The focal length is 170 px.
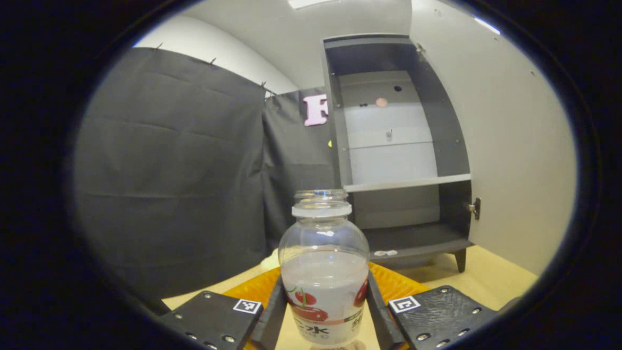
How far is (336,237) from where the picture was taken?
0.295ft

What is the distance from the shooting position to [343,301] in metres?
0.074

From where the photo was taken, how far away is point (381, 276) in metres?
0.097

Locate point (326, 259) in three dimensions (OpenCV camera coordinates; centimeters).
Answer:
(0.8, 5.3, 8.3)

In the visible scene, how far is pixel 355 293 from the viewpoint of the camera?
3.11 inches

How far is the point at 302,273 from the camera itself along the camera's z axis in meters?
0.081

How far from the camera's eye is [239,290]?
0.082 metres

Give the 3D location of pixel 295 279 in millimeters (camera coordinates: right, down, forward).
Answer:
(-10, 69, 82)

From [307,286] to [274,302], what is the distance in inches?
1.03

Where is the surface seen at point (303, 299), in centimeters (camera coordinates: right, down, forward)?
(-0.6, 8.5, 7.6)

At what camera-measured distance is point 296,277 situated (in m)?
0.081

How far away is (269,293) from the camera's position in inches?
3.29

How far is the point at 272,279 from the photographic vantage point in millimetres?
103
